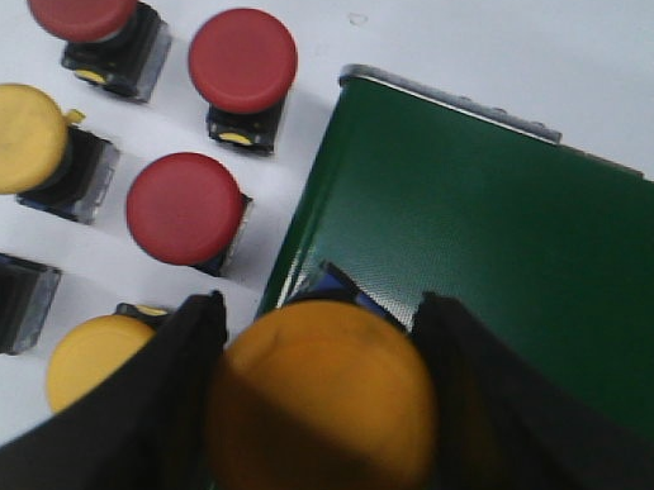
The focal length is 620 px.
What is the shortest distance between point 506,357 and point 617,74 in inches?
9.68

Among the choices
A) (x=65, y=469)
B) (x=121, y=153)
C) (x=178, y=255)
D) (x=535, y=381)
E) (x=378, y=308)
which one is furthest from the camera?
(x=121, y=153)

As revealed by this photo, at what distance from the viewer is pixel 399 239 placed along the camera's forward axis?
213mm

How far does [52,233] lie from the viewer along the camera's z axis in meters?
0.274

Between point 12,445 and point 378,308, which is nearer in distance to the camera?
point 12,445

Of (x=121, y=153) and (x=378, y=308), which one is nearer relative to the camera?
(x=378, y=308)

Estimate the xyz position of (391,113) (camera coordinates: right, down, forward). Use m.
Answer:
(0.023, -0.046, 0.216)

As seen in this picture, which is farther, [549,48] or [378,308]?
[549,48]

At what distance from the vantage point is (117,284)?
0.274 metres

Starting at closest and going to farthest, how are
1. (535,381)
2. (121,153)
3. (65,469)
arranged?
(65,469) < (535,381) < (121,153)

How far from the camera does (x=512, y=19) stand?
29.4 centimetres

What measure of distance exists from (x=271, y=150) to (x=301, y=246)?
6.7 cm

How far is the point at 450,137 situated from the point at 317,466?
0.144 m

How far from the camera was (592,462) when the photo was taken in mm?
69

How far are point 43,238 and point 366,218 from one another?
5.94 inches

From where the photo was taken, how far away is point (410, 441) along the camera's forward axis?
0.102m

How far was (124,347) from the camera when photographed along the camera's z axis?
0.651 feet

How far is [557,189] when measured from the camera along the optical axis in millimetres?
217

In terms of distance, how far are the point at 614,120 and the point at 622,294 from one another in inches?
4.44

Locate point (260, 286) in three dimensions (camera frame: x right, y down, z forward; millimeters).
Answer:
(-30, 18, 277)

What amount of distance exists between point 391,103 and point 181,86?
0.373 feet

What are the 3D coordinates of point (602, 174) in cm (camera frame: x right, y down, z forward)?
(9.7, -2.5, 21.9)

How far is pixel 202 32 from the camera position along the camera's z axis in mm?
210
